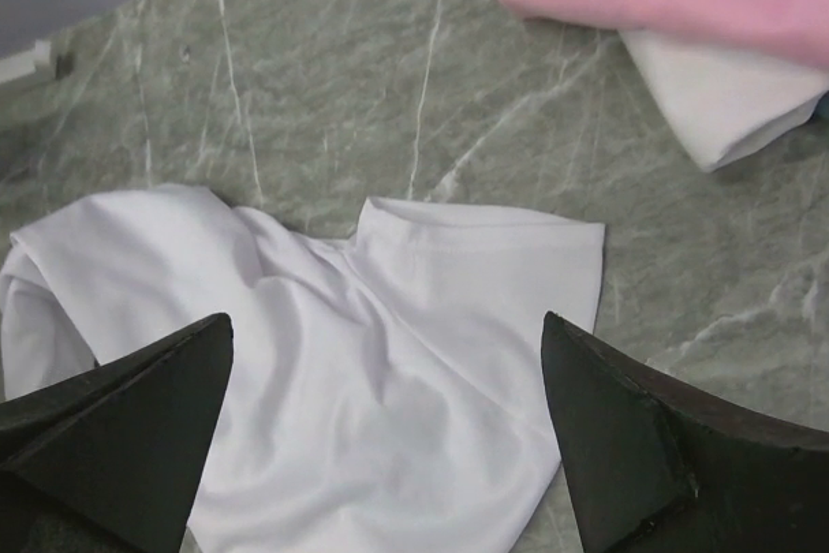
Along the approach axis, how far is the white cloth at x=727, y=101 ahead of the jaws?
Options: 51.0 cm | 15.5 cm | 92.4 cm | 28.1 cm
15.5 cm
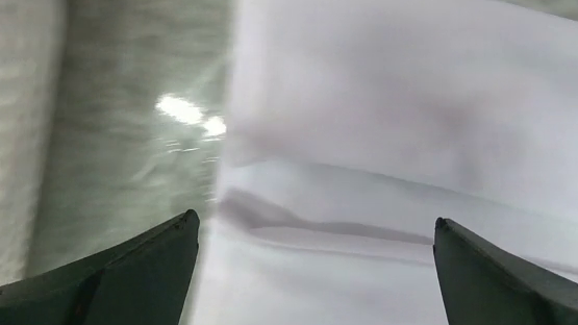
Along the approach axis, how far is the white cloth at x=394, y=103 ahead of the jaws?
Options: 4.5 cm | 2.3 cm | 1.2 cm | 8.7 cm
8.7 cm
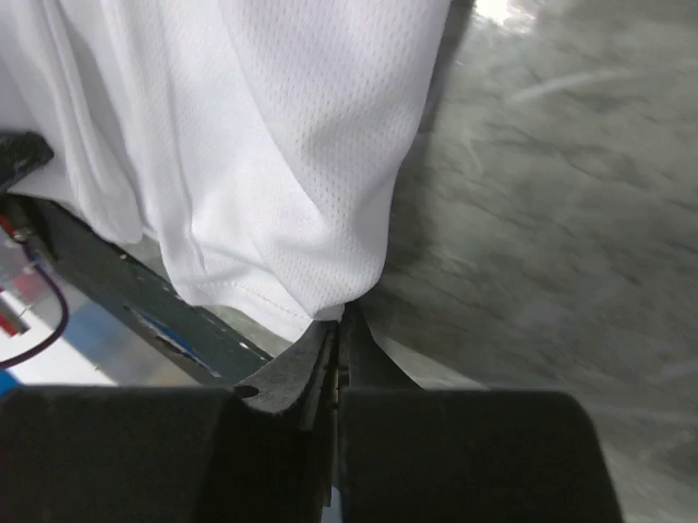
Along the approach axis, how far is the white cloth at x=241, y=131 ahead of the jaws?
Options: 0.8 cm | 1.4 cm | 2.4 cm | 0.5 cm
2.4 cm
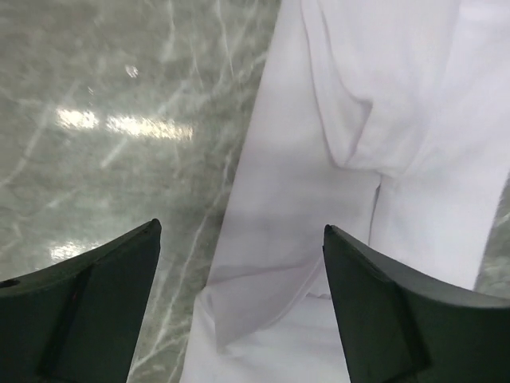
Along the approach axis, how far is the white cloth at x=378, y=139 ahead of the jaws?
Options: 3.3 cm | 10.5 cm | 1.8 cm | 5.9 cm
10.5 cm
